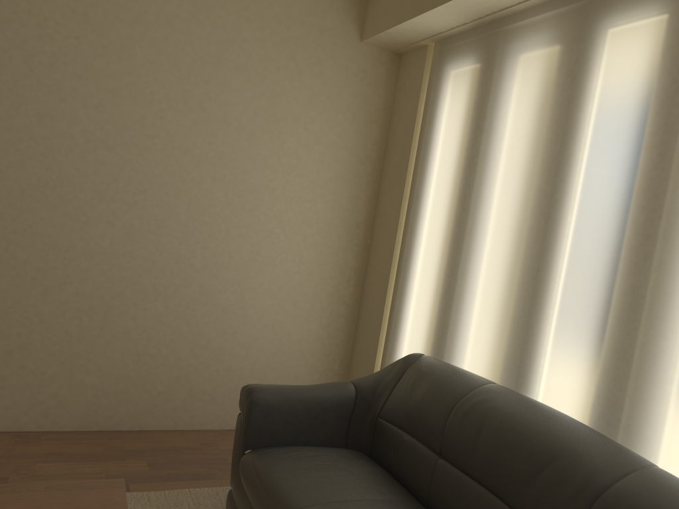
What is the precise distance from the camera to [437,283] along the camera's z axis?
10.5 feet

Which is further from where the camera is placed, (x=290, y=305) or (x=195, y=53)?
(x=290, y=305)

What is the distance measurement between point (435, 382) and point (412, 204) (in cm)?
133

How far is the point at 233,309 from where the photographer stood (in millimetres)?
3703

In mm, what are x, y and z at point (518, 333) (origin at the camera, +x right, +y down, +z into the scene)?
(787, 346, 2588)

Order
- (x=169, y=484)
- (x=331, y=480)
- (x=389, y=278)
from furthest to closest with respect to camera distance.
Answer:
(x=389, y=278)
(x=169, y=484)
(x=331, y=480)

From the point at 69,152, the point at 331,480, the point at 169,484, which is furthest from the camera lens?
the point at 69,152

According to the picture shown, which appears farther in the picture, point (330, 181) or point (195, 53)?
point (330, 181)

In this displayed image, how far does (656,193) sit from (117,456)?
114 inches

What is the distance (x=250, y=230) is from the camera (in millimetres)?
3681

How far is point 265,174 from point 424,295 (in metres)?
1.25

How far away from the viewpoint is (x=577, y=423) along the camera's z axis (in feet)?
6.48

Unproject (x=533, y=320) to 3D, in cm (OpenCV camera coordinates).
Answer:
(83, 28, 251)

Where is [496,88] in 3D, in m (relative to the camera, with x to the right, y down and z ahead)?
(0.78, -0.83, 2.93)

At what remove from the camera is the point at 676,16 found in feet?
6.74

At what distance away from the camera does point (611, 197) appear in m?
2.22

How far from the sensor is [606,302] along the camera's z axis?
2183mm

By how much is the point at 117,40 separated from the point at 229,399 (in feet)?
7.34

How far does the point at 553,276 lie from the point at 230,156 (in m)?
2.04

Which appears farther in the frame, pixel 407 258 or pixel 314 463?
pixel 407 258

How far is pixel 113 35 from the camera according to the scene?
3.23 meters

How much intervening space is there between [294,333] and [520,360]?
1.72 m

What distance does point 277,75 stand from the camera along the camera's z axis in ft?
11.9
